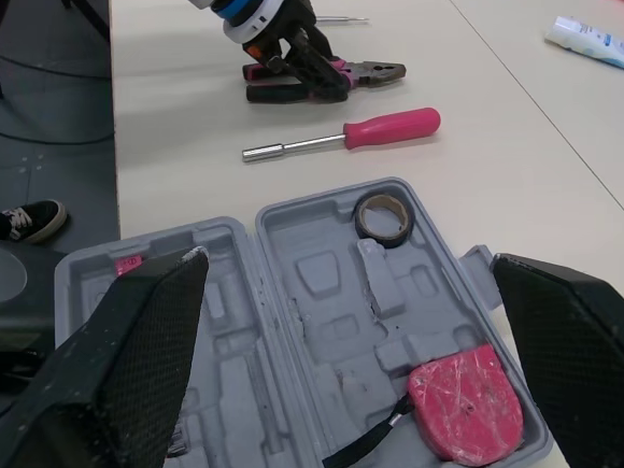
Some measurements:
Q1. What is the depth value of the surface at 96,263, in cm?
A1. That's 27.1 cm.

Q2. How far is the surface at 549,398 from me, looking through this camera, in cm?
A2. I'd estimate 7.8 cm.

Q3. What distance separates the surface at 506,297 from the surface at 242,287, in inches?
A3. Straight line: 7.9 in.

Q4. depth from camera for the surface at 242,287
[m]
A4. The camera is 0.273 m from the surface at 242,287.

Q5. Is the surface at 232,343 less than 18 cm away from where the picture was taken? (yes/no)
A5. No.

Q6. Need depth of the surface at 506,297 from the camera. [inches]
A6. 3.7 in, roughly.

